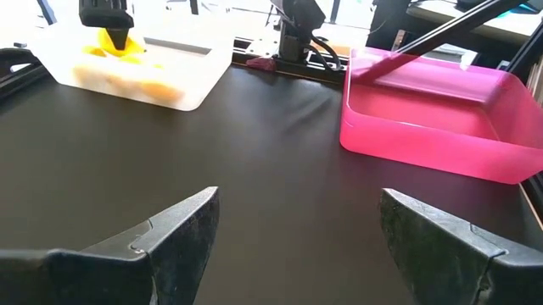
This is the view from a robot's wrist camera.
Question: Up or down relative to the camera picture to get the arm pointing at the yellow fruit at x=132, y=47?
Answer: up

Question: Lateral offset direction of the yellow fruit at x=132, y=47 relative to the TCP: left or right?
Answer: left

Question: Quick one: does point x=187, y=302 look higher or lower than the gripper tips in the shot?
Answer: lower

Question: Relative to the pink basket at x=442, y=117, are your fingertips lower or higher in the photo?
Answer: lower

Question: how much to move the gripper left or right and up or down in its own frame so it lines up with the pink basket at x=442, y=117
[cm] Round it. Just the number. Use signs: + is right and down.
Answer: [26, 4]

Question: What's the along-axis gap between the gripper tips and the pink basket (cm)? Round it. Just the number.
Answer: 34

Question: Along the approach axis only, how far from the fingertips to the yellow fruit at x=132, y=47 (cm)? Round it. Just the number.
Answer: 35

